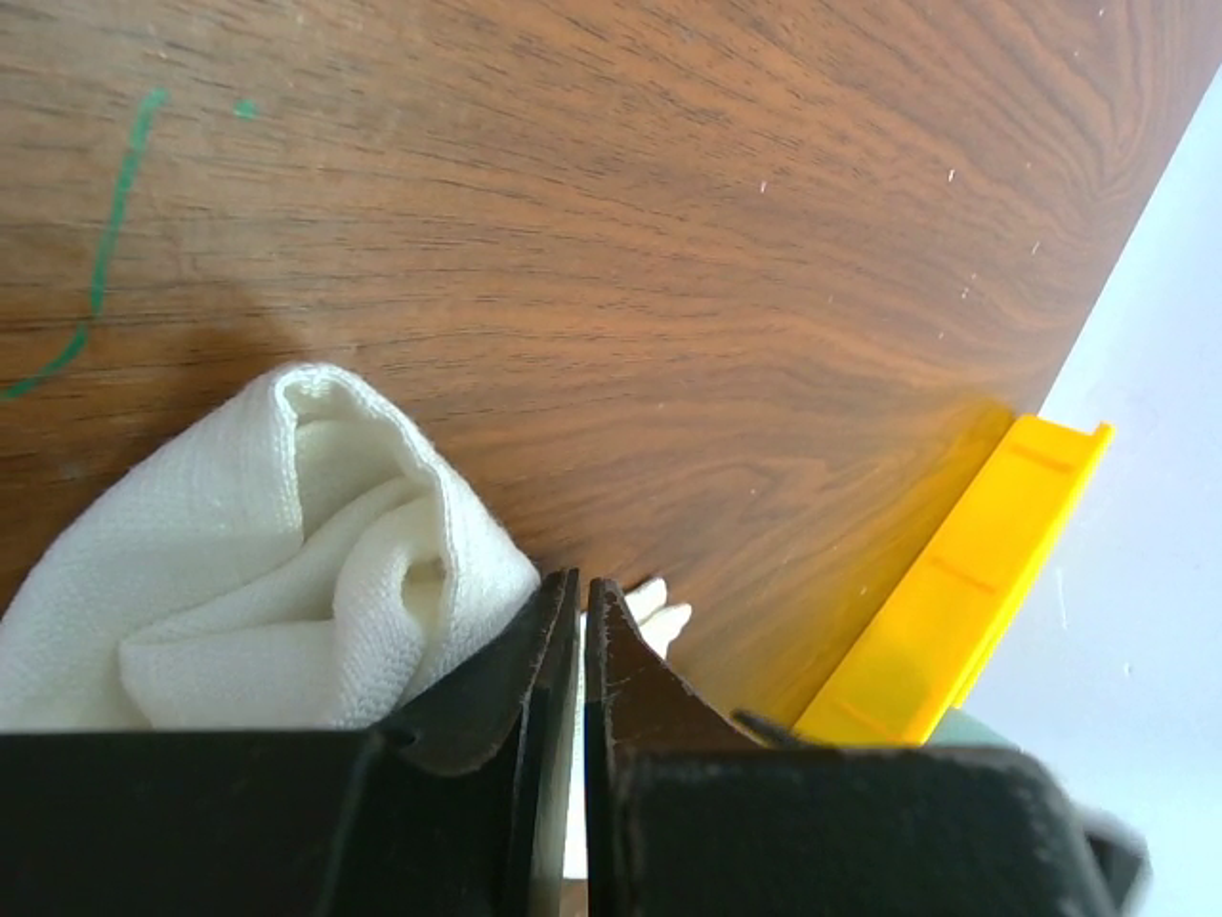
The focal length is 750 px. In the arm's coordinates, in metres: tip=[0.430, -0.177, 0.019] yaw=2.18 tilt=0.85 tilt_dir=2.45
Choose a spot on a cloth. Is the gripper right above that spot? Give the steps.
Cloth: at (294, 564)
Going straight down, the gripper lands at: (552, 566)
Error right in the picture ~ -0.050 m
Error up in the picture ~ 0.045 m
Picture right, in the arm's axes = (cos(yaw), sin(yaw)) = (cos(2.18), sin(2.18)) = (-0.572, 0.820)
Picture up, in the arm's axes = (-sin(yaw), cos(yaw)) = (-0.820, -0.572)
Move = error right * picture right + error up * picture up = -0.050 * (-0.572, 0.820) + 0.045 * (-0.820, -0.572) = (-0.008, -0.067) m
Target = tip + move = (0.430, -0.177) + (-0.008, -0.067) = (0.422, -0.244) m
Distance to move = sqrt((-0.008)**2 + (-0.067)**2) = 0.067 m
Lined up (within 0.02 m)? 0.067 >= 0.02, so no
